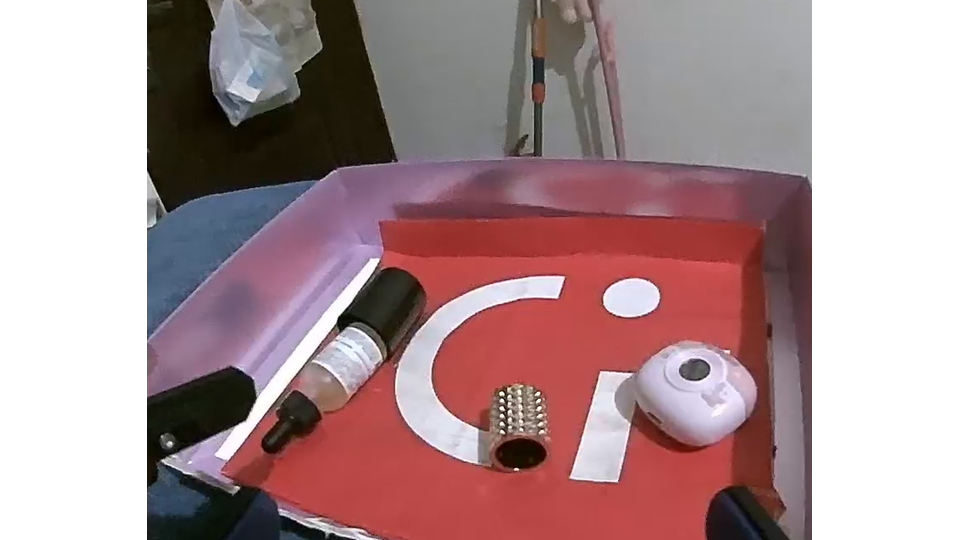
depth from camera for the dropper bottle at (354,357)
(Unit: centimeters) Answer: 26.1
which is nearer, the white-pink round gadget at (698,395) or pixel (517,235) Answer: white-pink round gadget at (698,395)
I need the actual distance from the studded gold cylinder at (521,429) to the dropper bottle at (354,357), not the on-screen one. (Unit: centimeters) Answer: 10.5
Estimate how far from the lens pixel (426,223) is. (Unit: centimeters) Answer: 35.2
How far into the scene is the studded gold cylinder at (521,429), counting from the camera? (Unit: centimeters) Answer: 19.8
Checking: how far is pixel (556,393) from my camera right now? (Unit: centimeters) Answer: 24.2
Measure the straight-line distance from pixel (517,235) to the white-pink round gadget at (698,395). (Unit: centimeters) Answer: 17.0
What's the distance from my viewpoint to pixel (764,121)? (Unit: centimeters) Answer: 113.7
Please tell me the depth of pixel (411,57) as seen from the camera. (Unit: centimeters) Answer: 146.4
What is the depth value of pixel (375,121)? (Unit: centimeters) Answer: 157.5
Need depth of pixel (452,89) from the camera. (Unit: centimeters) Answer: 147.7
